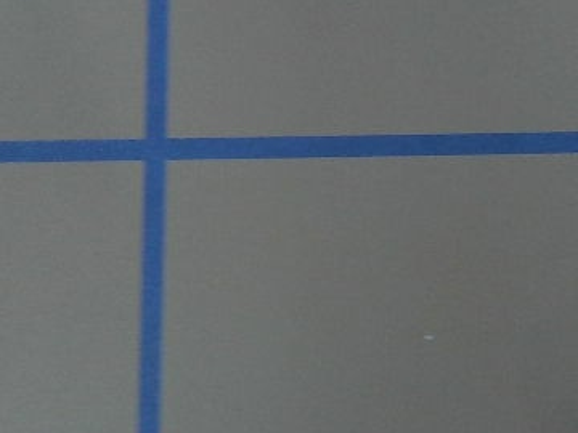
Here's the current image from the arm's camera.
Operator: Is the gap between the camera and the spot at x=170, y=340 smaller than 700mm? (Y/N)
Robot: Y
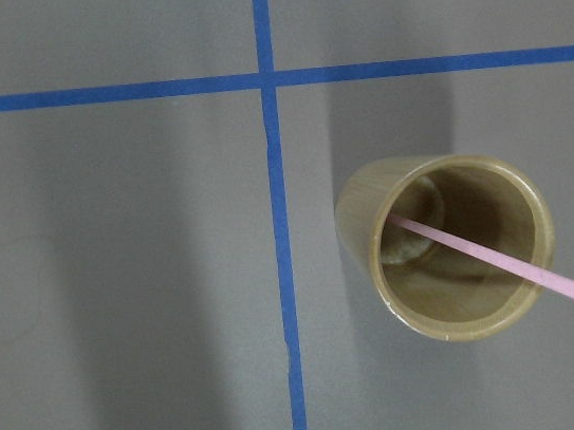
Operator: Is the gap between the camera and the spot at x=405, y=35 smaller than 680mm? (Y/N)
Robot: Y
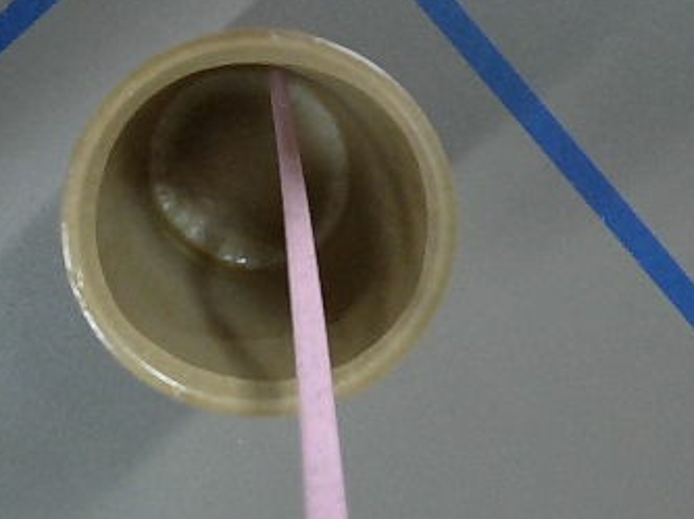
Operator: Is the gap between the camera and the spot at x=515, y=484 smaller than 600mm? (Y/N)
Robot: Y
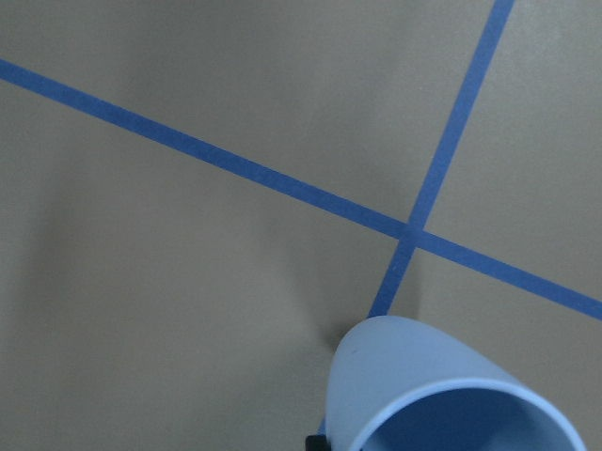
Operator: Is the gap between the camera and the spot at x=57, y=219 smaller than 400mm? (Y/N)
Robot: Y
